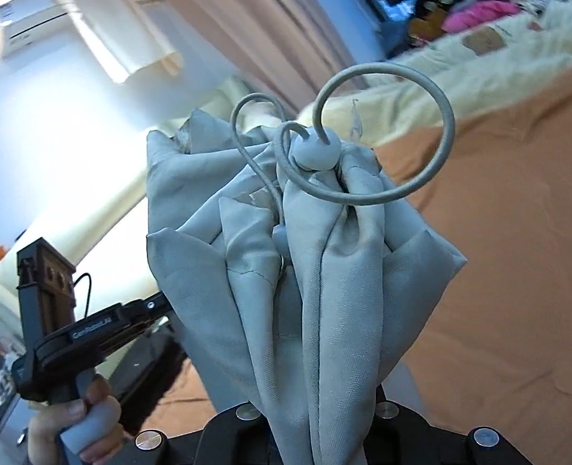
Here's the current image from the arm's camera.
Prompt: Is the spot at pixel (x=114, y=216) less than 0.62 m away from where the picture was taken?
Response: no

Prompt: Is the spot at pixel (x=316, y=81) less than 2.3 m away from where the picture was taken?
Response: yes

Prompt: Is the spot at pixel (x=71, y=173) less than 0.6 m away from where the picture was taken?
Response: no

